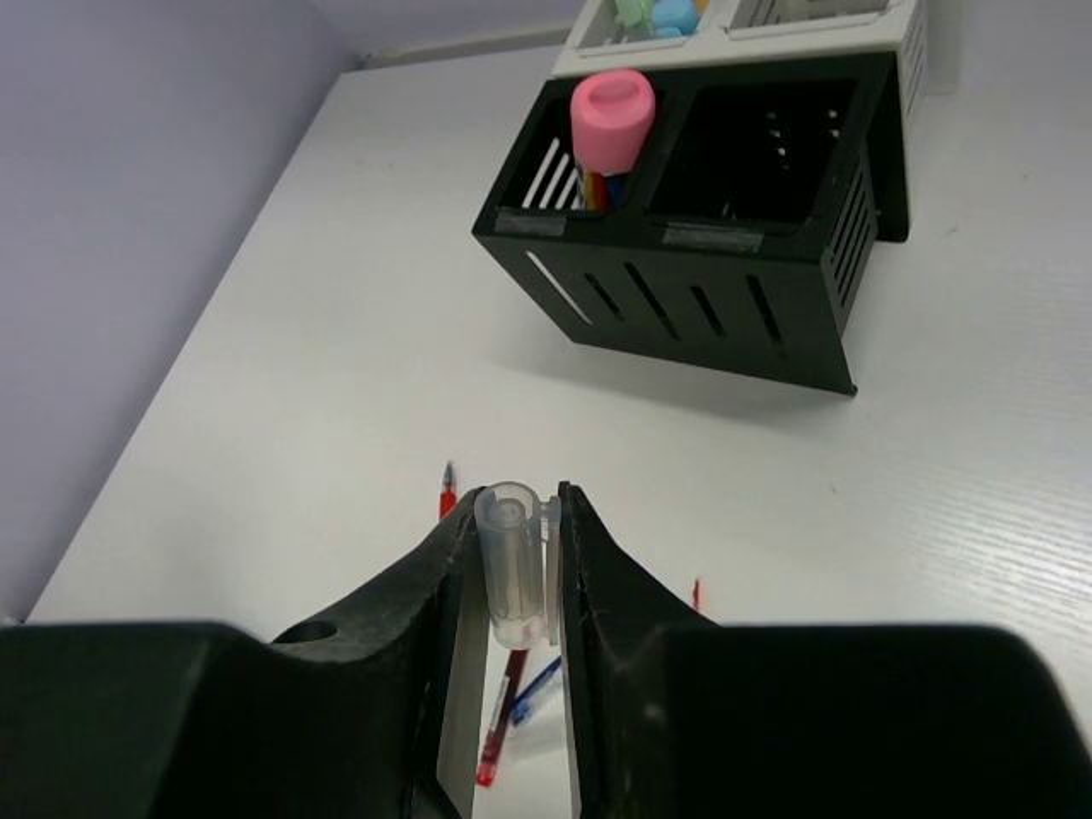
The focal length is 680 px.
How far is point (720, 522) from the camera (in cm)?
36.9
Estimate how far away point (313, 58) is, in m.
0.788
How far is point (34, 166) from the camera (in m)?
0.605
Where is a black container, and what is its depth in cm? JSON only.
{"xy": [726, 260], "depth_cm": 28.7}
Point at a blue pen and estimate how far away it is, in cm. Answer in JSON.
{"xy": [543, 686], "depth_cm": 37.8}
